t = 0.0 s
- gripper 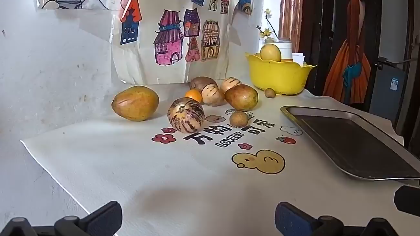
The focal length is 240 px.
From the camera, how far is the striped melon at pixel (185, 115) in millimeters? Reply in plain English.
From the viewpoint of this photo, the striped melon at pixel (185, 115) is 307 millimeters away.
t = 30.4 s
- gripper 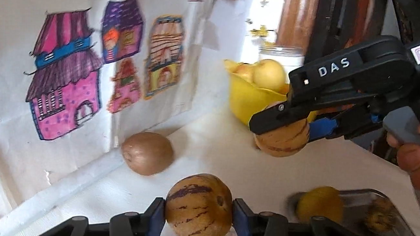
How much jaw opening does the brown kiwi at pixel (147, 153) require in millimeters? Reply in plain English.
For the brown kiwi at pixel (147, 153), the width is 59 millimeters.
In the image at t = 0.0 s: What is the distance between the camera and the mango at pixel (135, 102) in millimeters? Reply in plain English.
Along the camera's viewing axis, the mango at pixel (135, 102) is 334 millimeters out.
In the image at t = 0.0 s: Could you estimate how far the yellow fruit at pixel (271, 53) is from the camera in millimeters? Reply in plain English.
Along the camera's viewing axis, the yellow fruit at pixel (271, 53) is 569 millimeters out.
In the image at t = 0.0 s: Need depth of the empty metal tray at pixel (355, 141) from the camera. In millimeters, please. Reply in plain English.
Relative to the camera, the empty metal tray at pixel (355, 141) sits at a depth of 356 millimeters.
